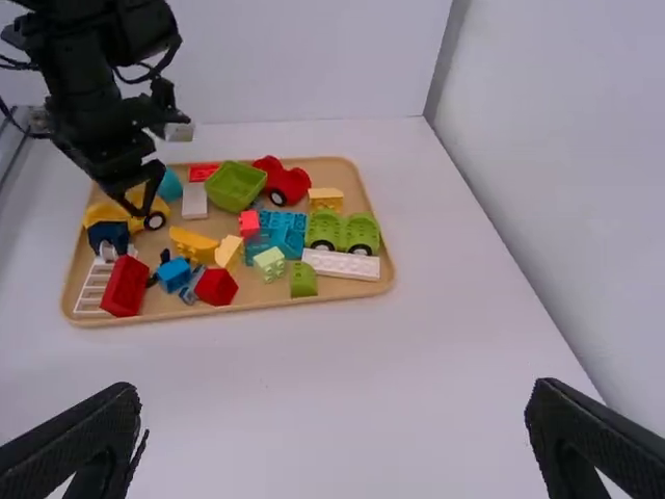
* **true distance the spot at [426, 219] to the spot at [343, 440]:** 33.2 cm.
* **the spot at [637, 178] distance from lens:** 39.9 cm.
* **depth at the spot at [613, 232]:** 43.1 cm.
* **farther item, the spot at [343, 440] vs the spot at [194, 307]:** The spot at [194, 307].
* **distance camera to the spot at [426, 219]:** 59.1 cm.
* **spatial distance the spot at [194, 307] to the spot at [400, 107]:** 53.0 cm.
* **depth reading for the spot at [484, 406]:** 41.3 cm.
